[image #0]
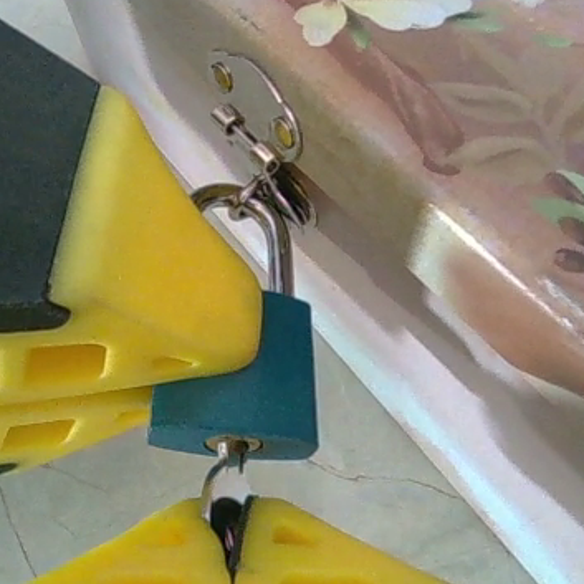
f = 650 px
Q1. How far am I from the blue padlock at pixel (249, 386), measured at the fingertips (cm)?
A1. ~2.3 centimeters

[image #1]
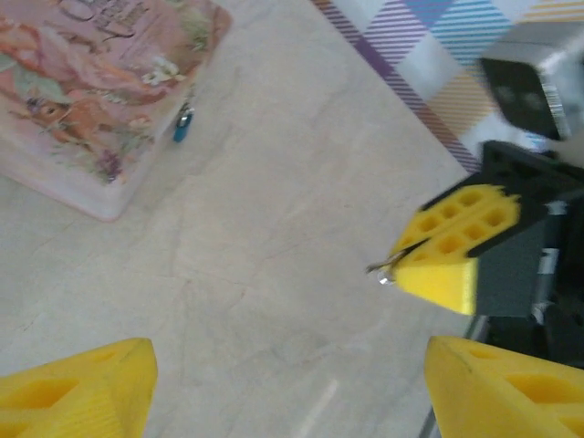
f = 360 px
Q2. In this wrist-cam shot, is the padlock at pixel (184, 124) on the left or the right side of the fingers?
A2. Left

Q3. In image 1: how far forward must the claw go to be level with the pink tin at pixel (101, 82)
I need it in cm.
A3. ~23.7 centimeters

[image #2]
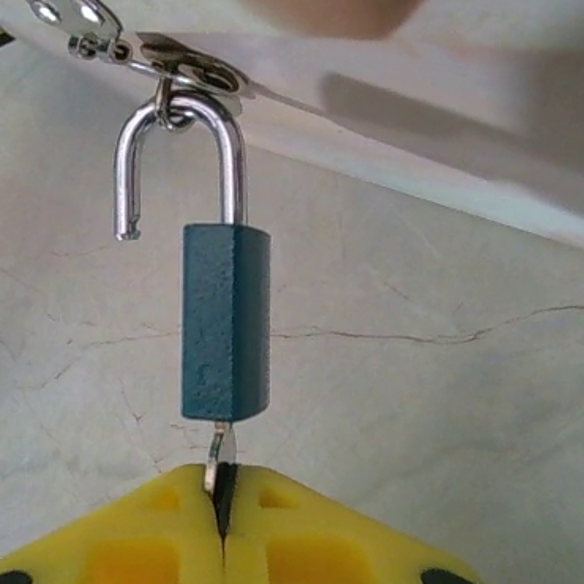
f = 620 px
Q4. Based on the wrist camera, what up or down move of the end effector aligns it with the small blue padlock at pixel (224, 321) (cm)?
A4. Up: 3.1 centimeters

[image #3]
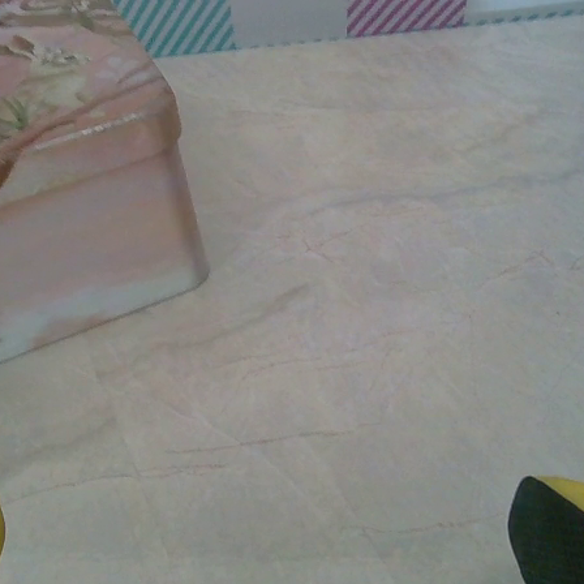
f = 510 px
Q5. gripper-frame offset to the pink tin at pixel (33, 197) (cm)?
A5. Left: 7.2 centimeters, up: 3.3 centimeters and forward: 9.8 centimeters

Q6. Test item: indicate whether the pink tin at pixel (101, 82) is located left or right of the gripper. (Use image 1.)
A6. Left

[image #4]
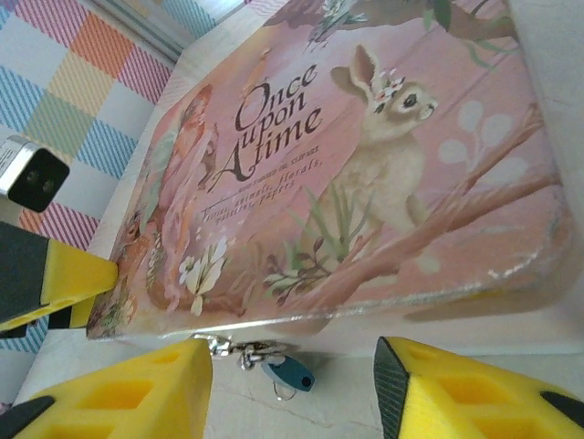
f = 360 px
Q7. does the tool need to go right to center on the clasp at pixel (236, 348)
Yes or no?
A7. No

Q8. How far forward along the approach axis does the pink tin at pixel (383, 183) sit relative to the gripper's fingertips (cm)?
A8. ~2.6 centimeters

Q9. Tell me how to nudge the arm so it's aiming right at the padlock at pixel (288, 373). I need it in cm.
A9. Left: 0.1 centimeters and down: 7.0 centimeters

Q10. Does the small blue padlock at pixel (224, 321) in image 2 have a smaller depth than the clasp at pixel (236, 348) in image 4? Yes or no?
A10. Yes

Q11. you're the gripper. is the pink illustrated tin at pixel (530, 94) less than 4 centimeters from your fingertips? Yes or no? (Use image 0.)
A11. No

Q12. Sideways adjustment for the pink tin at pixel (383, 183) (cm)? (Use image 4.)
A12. Right: 2.5 centimeters

